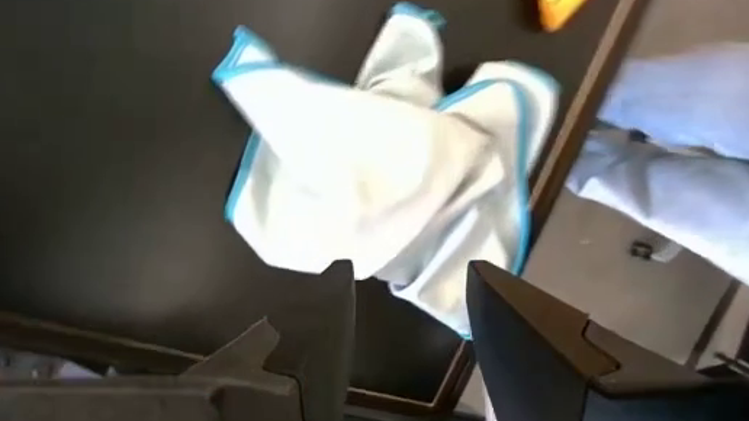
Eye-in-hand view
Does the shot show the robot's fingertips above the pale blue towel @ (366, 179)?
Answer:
No.
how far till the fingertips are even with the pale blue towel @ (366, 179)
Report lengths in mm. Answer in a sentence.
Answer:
The along-axis distance from the fingertips to the pale blue towel @ (366, 179) works out to 153 millimetres.
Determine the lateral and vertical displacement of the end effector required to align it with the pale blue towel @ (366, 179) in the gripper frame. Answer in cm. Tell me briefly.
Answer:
Move 1.3 centimetres left and 2.4 centimetres down.
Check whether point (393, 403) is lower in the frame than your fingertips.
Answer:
Yes.
